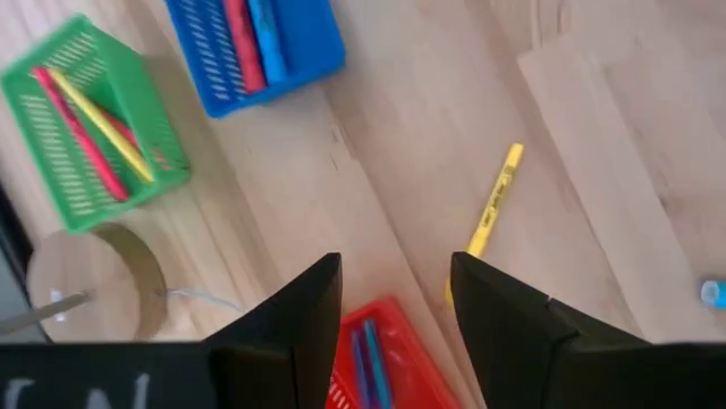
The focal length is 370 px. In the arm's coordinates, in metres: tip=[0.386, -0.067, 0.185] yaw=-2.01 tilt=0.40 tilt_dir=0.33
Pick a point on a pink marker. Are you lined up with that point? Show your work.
Pink marker: at (109, 180)
Going straight down, the gripper lands at: (448, 217)
Error right in the picture ≈ -0.316 m
Error up in the picture ≈ 0.031 m
Picture right, in the arm's axes = (cos(yaw), sin(yaw)) = (cos(-2.01), sin(-2.01)) = (-0.425, -0.905)
Picture up, in the arm's axes = (-sin(yaw), cos(yaw)) = (0.905, -0.425)
Move = error right * picture right + error up * picture up = -0.316 * (-0.425, -0.905) + 0.031 * (0.905, -0.425) = (0.162, 0.273) m
Target = tip + move = (0.386, -0.067) + (0.162, 0.273) = (0.548, 0.206) m
Length of the move = sqrt(0.162^2 + 0.273^2) = 0.317 m
Lined up (within 0.02 m)? 0.317 >= 0.02, so no
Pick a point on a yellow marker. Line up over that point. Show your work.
Yellow marker: at (129, 153)
Going straight down, the gripper lands at: (448, 217)
Error right in the picture ≈ -0.288 m
Error up in the picture ≈ 0.056 m
Picture right, in the arm's axes = (cos(yaw), sin(yaw)) = (cos(-2.01), sin(-2.01)) = (-0.425, -0.905)
Picture up, in the arm's axes = (-sin(yaw), cos(yaw)) = (0.905, -0.425)
Move = error right * picture right + error up * picture up = -0.288 * (-0.425, -0.905) + 0.056 * (0.905, -0.425) = (0.173, 0.237) m
Target = tip + move = (0.386, -0.067) + (0.173, 0.237) = (0.559, 0.170) m
Length of the move = sqrt(0.173^2 + 0.237^2) = 0.293 m
Lined up already (within 0.02 m)? 0.293 >= 0.02, so no
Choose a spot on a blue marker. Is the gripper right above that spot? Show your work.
Blue marker: at (270, 44)
Going straight down, the gripper lands at: (448, 217)
Error right in the picture ≈ -0.138 m
Error up in the picture ≈ 0.138 m
Picture right, in the arm's axes = (cos(yaw), sin(yaw)) = (cos(-2.01), sin(-2.01)) = (-0.425, -0.905)
Picture up, in the arm's axes = (-sin(yaw), cos(yaw)) = (0.905, -0.425)
Move = error right * picture right + error up * picture up = -0.138 * (-0.425, -0.905) + 0.138 * (0.905, -0.425) = (0.184, 0.066) m
Target = tip + move = (0.386, -0.067) + (0.184, 0.066) = (0.570, -0.001) m
Length of the move = sqrt(0.184^2 + 0.066^2) = 0.195 m
Lined up (within 0.02 m)? 0.195 >= 0.02, so no
